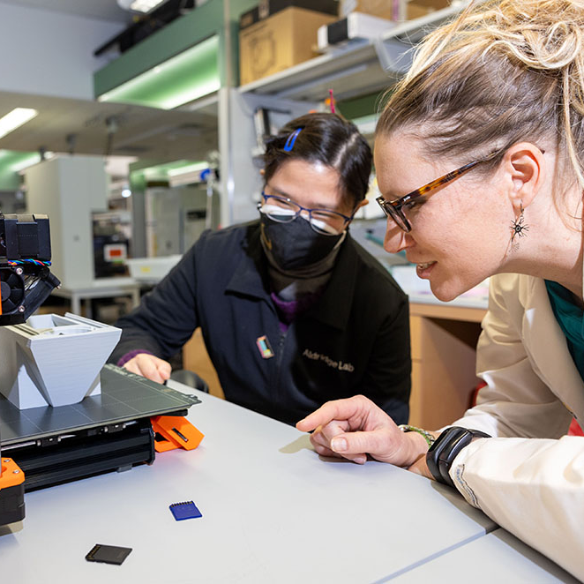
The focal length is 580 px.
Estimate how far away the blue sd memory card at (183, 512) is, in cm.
68.1
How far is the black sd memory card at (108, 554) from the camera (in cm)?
58.8
